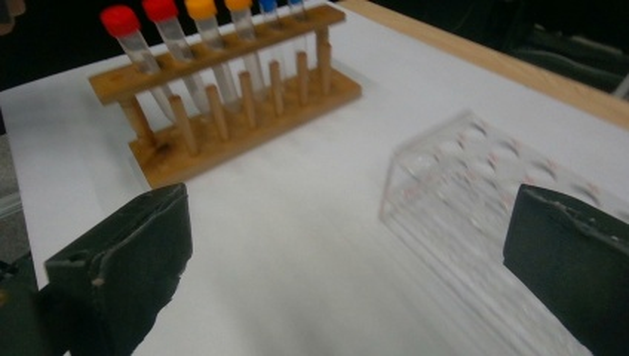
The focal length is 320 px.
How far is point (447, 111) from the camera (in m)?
0.352
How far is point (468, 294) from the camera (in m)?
0.214
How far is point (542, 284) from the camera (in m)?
0.074
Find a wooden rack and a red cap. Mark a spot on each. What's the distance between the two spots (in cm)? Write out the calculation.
Wooden rack: at (177, 152), depth ≈ 29.4 cm
Red cap: at (119, 18), depth ≈ 21.3 cm
Difference in the image plane ≈ 8.3 cm
Depth difference = 29.4 − 21.3 = 8.1 cm
Distance = √(difference in the image plane² + depth difference²) = √(8.3² + 8.1²) = 11.6 cm
